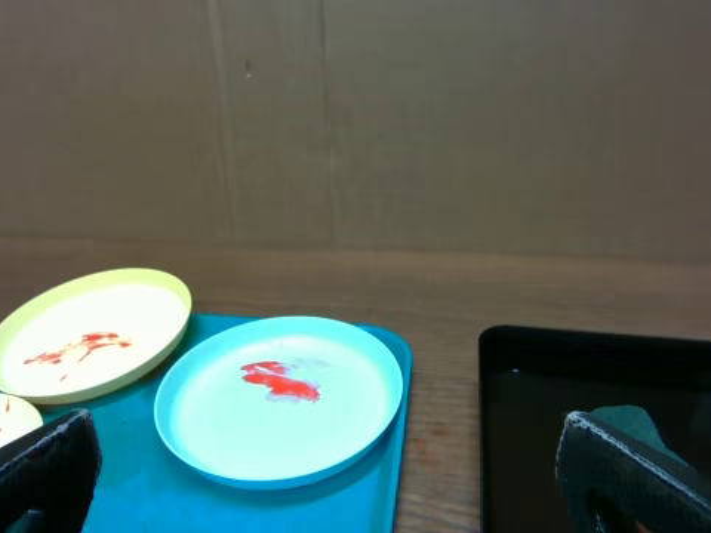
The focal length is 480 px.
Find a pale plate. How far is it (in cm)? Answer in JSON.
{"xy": [279, 397], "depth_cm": 37.8}
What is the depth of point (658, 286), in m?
0.508
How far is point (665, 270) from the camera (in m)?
0.537
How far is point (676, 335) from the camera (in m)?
0.426
